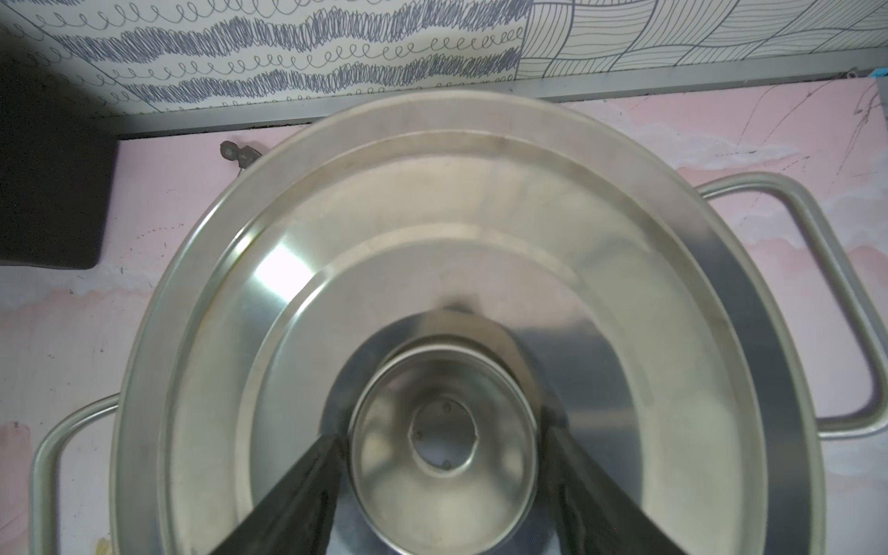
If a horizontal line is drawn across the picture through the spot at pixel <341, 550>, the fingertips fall above it.
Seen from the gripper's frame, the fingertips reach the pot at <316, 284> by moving 5 cm left, 3 cm up and 4 cm forward.
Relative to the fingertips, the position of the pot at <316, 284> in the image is higher.
